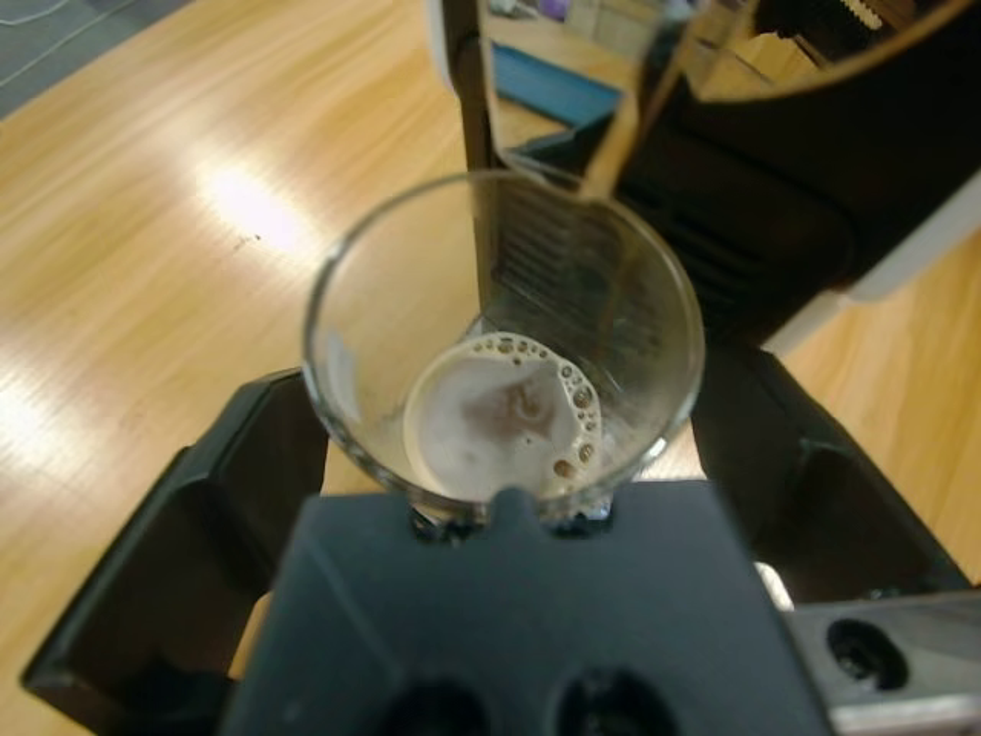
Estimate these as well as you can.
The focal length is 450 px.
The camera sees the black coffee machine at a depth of 49 millimeters.
